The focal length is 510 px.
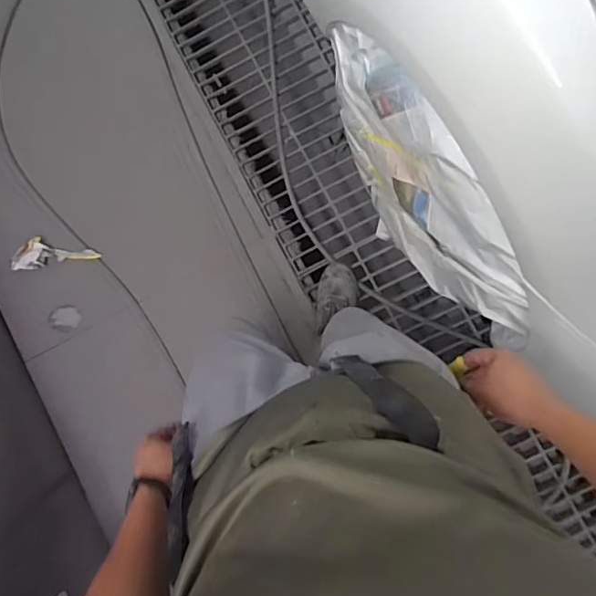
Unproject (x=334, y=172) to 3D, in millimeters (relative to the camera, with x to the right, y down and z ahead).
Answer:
(107, -397, 1582)

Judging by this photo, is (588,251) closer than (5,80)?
Yes

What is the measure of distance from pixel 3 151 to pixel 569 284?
1.39 m

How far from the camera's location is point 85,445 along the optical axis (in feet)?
4.33

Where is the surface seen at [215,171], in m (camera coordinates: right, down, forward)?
(-0.234, -0.359, 1.379)

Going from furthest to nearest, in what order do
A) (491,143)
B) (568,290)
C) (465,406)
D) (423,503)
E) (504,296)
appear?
(504,296) → (568,290) → (491,143) → (465,406) → (423,503)

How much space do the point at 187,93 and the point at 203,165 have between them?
211mm

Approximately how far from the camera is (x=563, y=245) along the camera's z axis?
684 mm

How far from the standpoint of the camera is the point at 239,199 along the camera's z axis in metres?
1.38

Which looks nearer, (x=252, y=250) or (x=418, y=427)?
(x=418, y=427)

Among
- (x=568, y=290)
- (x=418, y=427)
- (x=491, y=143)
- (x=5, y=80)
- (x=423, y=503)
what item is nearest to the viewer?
(x=423, y=503)

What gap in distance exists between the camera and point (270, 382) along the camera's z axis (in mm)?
685

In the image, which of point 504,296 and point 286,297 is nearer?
point 504,296

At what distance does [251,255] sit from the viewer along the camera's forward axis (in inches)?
54.35

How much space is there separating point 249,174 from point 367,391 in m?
0.99

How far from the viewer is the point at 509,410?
59.9 cm

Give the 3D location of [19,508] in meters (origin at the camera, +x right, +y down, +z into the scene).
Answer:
(-0.613, 0.457, 1.105)

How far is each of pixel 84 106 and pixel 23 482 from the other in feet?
3.41

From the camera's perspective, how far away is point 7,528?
42.22 inches

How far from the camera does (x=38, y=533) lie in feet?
3.75

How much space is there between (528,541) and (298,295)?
1.12 meters

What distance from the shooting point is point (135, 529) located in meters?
0.59

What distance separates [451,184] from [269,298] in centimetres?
64.6
